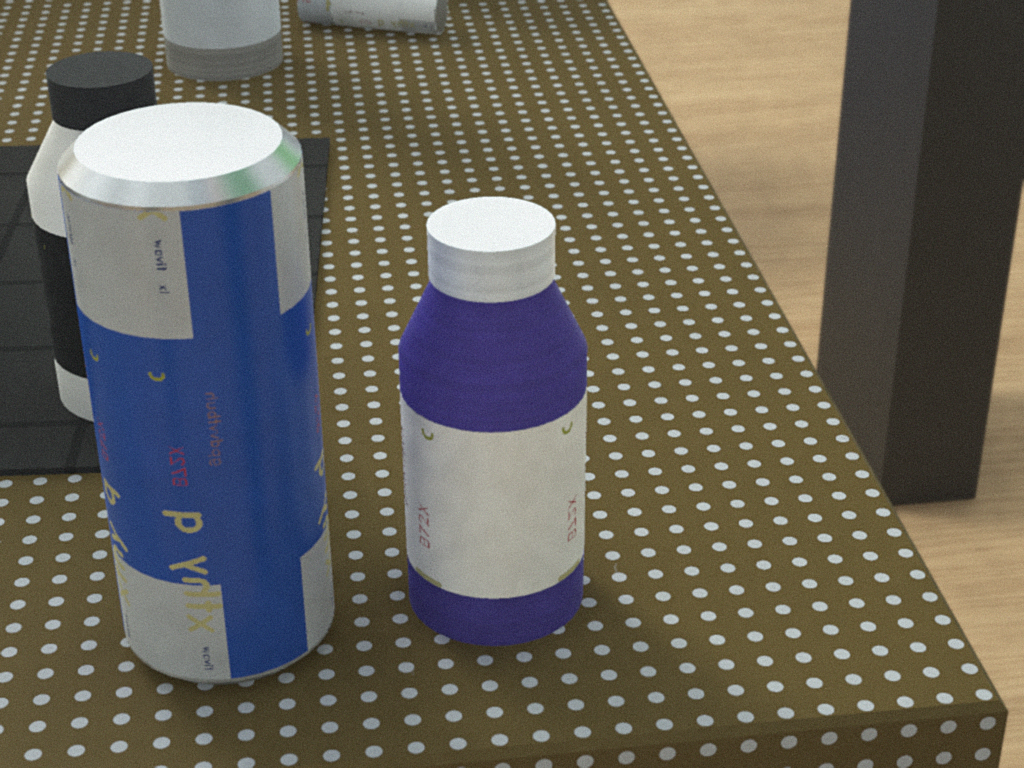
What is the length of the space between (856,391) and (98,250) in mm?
1620

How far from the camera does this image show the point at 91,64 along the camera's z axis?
1.667 feet

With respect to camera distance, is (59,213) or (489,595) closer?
(489,595)

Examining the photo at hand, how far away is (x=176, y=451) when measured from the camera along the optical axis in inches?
15.57

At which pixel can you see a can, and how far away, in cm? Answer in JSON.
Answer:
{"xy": [203, 384], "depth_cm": 38.7}

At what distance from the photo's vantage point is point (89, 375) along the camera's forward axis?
402 millimetres

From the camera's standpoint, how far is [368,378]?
1.850ft

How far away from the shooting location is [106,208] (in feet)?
1.209

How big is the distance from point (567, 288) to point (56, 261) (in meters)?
0.184

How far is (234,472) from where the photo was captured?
400 millimetres

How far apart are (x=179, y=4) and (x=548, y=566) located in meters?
0.433

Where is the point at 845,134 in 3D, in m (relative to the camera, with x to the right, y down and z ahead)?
(0.359, -0.268, 1.901)

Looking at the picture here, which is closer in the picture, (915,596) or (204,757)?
(204,757)

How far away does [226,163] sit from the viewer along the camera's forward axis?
37.5 cm

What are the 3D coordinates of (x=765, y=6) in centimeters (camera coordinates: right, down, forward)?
(47.7, -71.1, 333.1)

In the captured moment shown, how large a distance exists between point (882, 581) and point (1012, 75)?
1.281 metres

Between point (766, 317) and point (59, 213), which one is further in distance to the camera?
point (766, 317)

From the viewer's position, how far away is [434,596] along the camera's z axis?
44.6 centimetres
